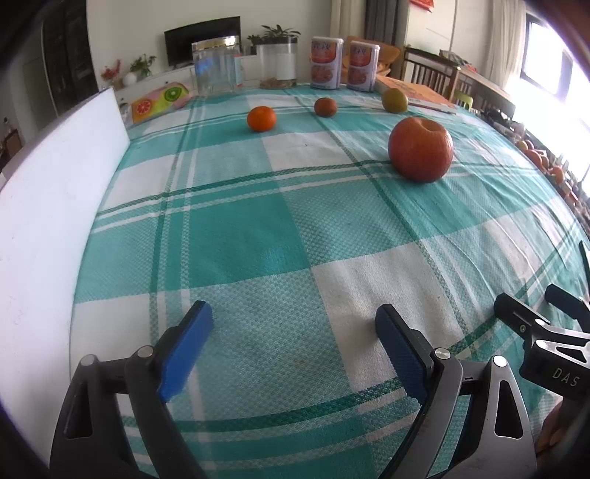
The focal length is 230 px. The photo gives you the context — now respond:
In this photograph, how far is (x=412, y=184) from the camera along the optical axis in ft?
0.604

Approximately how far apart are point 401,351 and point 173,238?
149 millimetres

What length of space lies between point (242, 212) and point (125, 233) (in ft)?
0.325

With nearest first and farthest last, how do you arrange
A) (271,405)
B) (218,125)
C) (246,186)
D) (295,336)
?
(271,405)
(295,336)
(246,186)
(218,125)

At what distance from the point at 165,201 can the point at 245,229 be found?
0.082m

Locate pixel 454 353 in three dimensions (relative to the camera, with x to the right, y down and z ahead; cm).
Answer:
(9.1, 6.2, 9.3)

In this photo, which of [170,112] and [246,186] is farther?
[170,112]

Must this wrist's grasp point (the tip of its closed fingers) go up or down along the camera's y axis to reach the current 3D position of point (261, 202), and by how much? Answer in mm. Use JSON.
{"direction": "up", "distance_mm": 65}

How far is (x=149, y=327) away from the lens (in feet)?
0.337

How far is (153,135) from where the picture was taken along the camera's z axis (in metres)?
0.255

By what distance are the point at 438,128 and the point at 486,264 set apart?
4.91 inches

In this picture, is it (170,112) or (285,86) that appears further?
(285,86)

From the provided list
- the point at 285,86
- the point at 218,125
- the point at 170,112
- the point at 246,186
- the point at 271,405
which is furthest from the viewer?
the point at 285,86

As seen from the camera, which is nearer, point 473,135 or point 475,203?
point 475,203

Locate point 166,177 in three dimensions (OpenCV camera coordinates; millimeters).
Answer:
(-121, -64, 186)

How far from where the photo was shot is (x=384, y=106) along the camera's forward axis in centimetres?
30.8

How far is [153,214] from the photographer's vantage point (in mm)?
156

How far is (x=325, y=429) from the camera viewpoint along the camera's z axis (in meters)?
0.076

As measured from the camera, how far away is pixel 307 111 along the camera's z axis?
0.282m

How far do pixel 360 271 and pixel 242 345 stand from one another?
0.077 metres

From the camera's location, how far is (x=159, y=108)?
294 millimetres

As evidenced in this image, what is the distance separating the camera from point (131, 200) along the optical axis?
167mm

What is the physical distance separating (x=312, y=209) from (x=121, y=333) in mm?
150

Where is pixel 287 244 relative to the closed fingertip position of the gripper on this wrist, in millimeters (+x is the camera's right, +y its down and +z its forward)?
(-3, -34, 9)

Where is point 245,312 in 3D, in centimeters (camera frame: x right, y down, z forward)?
(-2.5, 3.6, 11.2)

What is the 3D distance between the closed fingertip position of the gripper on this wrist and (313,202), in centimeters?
7.4

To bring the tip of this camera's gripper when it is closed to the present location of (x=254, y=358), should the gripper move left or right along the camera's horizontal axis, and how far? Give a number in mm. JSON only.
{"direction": "left", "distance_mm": 18}
